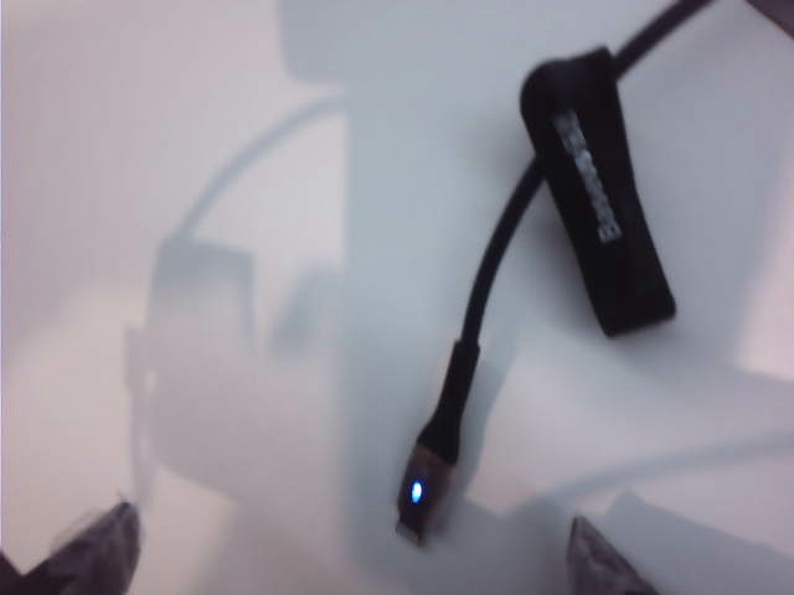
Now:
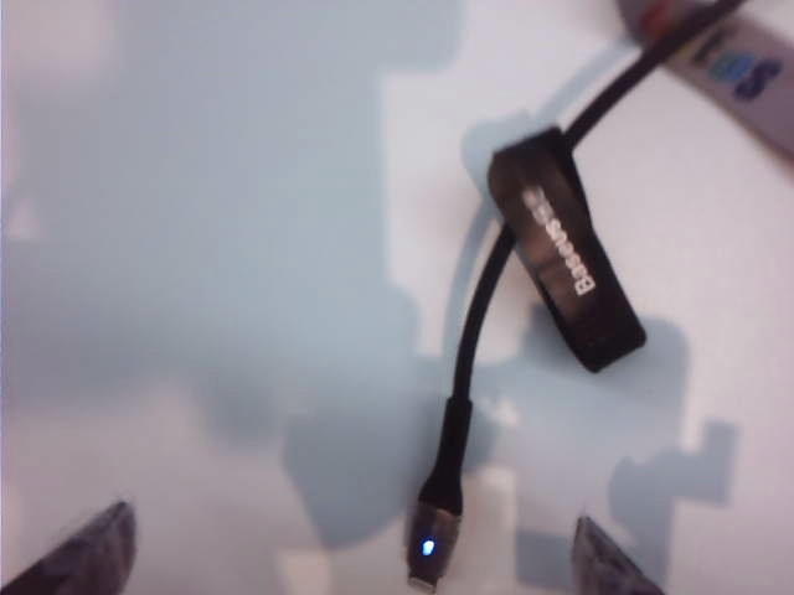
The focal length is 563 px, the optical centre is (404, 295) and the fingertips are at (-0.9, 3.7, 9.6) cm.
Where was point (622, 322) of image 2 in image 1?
[648, 283]
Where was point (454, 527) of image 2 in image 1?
[446, 476]
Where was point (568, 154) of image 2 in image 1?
[611, 80]
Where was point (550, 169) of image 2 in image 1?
[587, 92]
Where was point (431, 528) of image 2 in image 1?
[422, 471]
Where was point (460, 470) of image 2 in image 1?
[460, 419]
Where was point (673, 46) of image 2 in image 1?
out of view
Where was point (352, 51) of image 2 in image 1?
out of view
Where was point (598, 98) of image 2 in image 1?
[657, 20]
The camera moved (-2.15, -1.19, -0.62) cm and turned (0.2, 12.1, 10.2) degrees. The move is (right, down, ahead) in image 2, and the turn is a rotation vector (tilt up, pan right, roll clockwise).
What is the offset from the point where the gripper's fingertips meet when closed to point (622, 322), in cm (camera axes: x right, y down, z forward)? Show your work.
In image 1: (648, 283)
Lens distortion: small
With the camera's turn undone = (648, 283) rotated by (-0.2, -12.1, -10.2) degrees = (512, 256)
Disparity in x = 512 − 622 = -110 px
Pixels from centre = 512 − 404 = 108 px
Depth = (focal length × move right − pixels from centre × move ahead) ÷ disparity = (563 × (-2.15) − 108 × (-0.62)) ÷ (-110) = (-1210.45 − (-66.96)) ÷ (-110) = -1143.49 ÷ (-110) = 10.4 cm
Right of the camera = (x − centre x) × depth ÷ focal length = (622 − 404) × 10.4 ÷ 563 = 4.0 cm
Down from the camera = (y − centre y) × depth ÷ focal length = (322 − 295) × 10.4 ÷ 563 = 0.5 cm
Offset = (right, down, depth) − fingertips = (4.0, 0.5, 10.4) − (-0.9, 3.7, 9.6) = (4.9, -3.2, 0.8) cm
If I closed now, would that point be between the fingertips? no
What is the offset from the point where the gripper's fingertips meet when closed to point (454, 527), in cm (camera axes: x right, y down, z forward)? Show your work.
In image 1: (446, 476)
Lens distortion: small
With the camera's turn undone = (446, 476) rotated by (-0.2, -12.1, -10.2) degrees = (359, 479)
Disparity in x = 359 − 454 = -95 px
Pixels from centre = 359 − 404 = -45 px
Depth = (focal length × move right − pixels from centre × move ahead) ÷ disparity = (563 × (-2.15) − (-45) × (-0.62)) ÷ (-95) = (-1210.45 − 27.9) ÷ (-95) = -1238.35 ÷ (-95) = 13.0 cm
Right of the camera = (x − centre x) × depth ÷ focal length = (454 − 404) × 13.0 ÷ 563 = 1.2 cm
Down from the camera = (y − centre y) × depth ÷ focal length = (527 − 295) × 13.0 ÷ 563 = 5.4 cm
Offset = (right, down, depth) − fingertips = (1.2, 5.4, 13.0) − (-0.9, 3.7, 9.6) = (2.1, 1.7, 3.4) cm
If I closed now, would that point be between the fingertips? no
